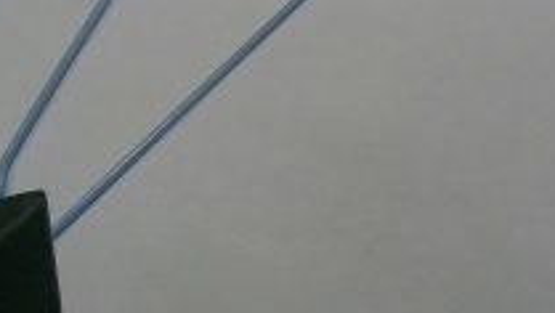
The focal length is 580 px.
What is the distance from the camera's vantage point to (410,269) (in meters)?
0.21

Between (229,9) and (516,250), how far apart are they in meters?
0.20

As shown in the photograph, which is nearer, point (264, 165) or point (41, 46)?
point (264, 165)

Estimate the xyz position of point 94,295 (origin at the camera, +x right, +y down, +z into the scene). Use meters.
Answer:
(-0.071, 0.054, 0.222)

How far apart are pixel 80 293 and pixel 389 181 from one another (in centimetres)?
13.0

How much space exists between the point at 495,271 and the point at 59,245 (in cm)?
17.2

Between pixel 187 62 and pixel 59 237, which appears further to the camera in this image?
pixel 187 62

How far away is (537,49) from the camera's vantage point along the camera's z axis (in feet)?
0.89

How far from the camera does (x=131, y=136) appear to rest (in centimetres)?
27.0

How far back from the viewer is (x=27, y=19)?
33.8 cm

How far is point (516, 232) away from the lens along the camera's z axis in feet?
0.70

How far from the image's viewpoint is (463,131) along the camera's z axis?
0.809 feet

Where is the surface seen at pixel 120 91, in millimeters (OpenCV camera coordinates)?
(-78, -32, 291)

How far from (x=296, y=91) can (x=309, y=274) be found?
96 millimetres

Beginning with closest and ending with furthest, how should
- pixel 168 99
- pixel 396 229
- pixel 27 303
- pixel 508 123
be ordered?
1. pixel 27 303
2. pixel 396 229
3. pixel 508 123
4. pixel 168 99

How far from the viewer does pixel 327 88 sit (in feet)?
0.89

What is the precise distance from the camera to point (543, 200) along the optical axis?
22.1 cm
